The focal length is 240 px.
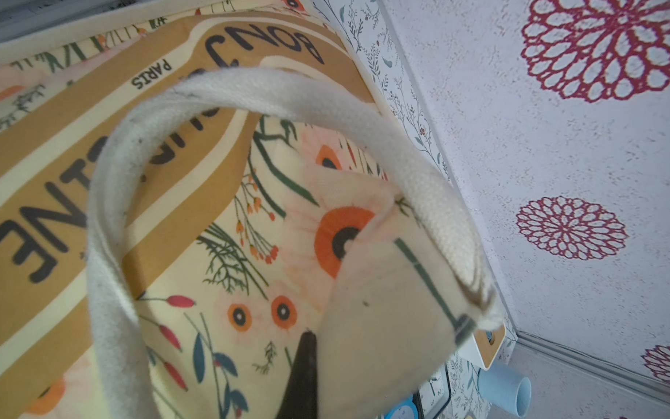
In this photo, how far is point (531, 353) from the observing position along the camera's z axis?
835 millimetres

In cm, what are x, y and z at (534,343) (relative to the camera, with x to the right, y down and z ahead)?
(63.7, 40.2, 82.6)

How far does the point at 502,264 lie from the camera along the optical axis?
2.400 ft

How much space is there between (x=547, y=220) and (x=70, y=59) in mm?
776

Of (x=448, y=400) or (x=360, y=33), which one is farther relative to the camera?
(x=448, y=400)

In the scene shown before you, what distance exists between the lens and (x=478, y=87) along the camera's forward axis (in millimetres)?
471

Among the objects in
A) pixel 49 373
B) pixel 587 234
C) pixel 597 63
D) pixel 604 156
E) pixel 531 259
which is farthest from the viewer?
pixel 531 259

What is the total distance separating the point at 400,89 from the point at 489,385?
723 mm

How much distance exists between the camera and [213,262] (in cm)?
15.0

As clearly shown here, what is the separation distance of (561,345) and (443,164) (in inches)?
27.32

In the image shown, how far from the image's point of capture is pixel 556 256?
0.604m

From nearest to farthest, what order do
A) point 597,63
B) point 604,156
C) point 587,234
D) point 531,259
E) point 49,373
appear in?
point 49,373
point 597,63
point 604,156
point 587,234
point 531,259

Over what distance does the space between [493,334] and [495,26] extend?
1.911 ft

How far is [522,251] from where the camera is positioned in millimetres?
658

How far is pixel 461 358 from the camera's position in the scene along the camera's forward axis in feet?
2.014

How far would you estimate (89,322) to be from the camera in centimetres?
12.0

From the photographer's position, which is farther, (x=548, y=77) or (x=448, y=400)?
(x=448, y=400)

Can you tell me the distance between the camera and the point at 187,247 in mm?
145

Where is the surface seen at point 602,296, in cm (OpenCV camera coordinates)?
(60.9, 18.4, 59.5)

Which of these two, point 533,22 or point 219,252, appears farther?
point 533,22

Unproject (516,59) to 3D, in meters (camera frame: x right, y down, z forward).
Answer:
(0.294, -0.229, 0.410)

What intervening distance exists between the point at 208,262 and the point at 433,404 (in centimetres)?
62.4

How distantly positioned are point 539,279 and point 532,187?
29.1 centimetres
